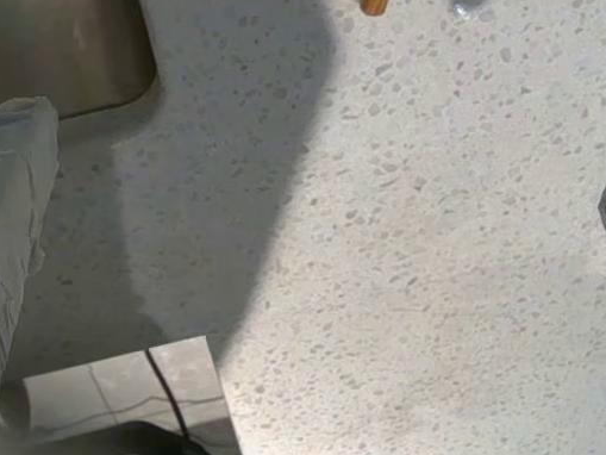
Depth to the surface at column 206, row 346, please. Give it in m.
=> Roughly 0.300 m.
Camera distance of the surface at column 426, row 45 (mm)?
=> It's roughly 231 mm from the lens.
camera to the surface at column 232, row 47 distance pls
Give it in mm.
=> The camera is 217 mm from the surface at column 232, row 47.
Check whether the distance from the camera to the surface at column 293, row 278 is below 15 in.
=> yes
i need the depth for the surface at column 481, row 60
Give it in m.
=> About 0.239 m from the camera.
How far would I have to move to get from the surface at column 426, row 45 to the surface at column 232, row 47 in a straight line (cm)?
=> approx 5.9 cm
